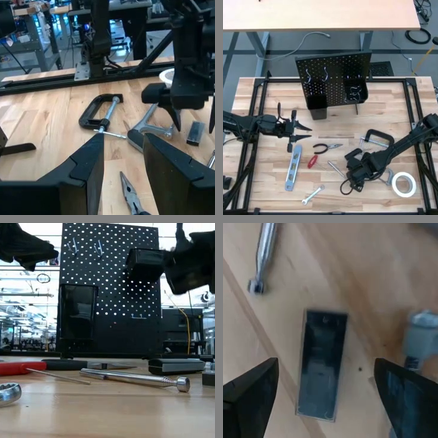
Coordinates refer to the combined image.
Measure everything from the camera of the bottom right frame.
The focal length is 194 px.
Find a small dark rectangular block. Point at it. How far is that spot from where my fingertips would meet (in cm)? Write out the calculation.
Where the fingertips would meet: pixel (328, 364), depth ≈ 10.9 cm
Small dark rectangular block: pixel (321, 364), depth ≈ 11.1 cm
Forward = object depth - fingertip depth = 11.1 - 10.9 = 0.2 cm
Right of the fingertips ≈ -0.4 cm
Down from the fingertips ≈ 0.1 cm
Straight-line distance = sqrt(forward^2 + right^2 + down^2) = sqrt(0.2^2 + (-0.4)^2 + 0.1^2) = 0.5 cm
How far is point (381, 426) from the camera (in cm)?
12.3
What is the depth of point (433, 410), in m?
0.063
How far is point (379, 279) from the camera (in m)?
0.105
